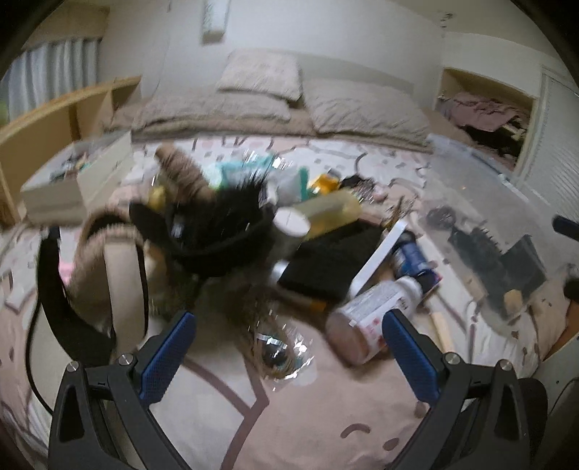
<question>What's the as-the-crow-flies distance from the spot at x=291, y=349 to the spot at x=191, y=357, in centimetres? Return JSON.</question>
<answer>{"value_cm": 11.1}</answer>
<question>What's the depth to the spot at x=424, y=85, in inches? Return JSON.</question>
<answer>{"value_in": 39.7}</answer>
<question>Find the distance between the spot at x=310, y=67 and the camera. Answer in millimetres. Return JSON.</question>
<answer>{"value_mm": 938}</answer>
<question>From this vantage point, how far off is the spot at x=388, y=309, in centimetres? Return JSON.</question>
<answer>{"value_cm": 20.2}</answer>
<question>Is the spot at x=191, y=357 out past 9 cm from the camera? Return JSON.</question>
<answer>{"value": true}</answer>
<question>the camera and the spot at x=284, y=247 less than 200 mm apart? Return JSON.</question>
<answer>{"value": false}</answer>
